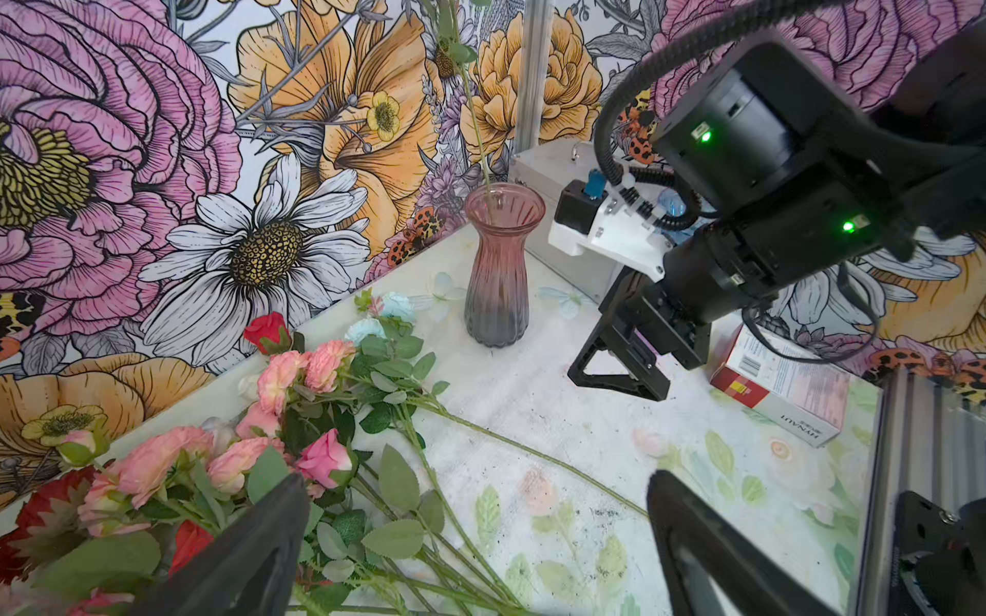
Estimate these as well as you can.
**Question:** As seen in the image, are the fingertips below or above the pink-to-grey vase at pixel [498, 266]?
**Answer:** In the image, the fingertips are below the pink-to-grey vase at pixel [498, 266].

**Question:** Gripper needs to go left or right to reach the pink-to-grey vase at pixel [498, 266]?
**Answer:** right

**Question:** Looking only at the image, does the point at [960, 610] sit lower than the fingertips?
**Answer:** Yes.

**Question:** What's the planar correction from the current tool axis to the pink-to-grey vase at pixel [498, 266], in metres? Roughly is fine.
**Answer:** Move the gripper 0.02 metres right and 0.08 metres down.

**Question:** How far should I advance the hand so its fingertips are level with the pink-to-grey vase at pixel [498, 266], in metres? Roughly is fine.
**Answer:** 0.36 metres in the pointing direction.

